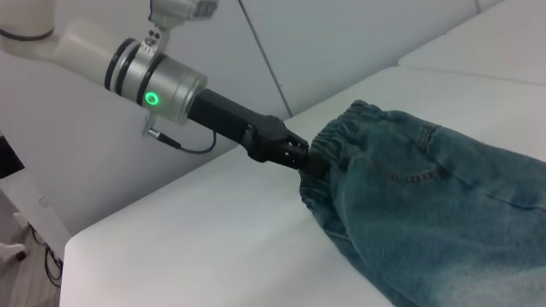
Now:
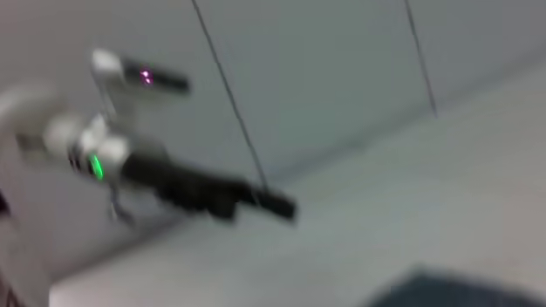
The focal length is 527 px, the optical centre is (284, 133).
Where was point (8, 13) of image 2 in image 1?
out of view
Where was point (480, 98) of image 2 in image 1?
[528, 0]
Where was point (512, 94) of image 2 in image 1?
out of view
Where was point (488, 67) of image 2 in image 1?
out of view
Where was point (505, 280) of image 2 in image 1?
out of view
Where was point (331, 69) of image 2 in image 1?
out of view
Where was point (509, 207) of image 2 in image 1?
out of view
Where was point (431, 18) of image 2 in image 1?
out of view
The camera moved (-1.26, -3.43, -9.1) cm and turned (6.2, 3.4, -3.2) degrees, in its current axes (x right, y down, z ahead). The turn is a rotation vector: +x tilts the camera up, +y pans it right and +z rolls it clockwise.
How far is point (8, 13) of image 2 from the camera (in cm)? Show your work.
In image 1: out of view, so can't triangulate
Depth by eye ~ 75.9 cm
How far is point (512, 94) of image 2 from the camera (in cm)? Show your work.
In image 1: out of view, so can't triangulate
Depth by eye ~ 98.4 cm
